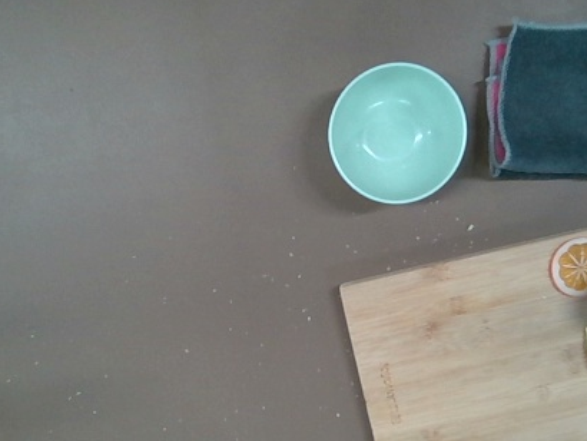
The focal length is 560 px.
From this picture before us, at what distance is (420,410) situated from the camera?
0.553m

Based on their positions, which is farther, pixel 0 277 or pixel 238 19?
pixel 0 277

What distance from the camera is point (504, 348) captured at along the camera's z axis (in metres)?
0.543

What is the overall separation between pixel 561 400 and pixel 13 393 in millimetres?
575

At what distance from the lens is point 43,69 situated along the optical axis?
1.783 ft

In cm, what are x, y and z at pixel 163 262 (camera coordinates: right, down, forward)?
(-13.0, 4.3, 56.1)

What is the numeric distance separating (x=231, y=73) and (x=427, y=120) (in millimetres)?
189

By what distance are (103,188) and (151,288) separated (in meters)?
0.110

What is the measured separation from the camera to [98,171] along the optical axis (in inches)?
21.75

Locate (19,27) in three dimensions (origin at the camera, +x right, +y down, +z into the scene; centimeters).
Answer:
(-25.8, -18.1, 54.0)

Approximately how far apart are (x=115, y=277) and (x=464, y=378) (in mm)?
370

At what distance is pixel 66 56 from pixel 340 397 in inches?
17.01

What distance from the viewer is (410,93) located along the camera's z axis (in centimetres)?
50.3

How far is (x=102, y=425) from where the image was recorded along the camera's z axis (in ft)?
1.917

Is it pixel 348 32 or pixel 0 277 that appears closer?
pixel 348 32

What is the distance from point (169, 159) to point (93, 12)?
0.497 feet

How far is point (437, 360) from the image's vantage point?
54.6cm

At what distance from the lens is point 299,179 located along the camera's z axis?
54.6 centimetres

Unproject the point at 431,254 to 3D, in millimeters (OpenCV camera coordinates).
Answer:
(138, 34, 549)

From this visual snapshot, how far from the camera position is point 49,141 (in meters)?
0.551
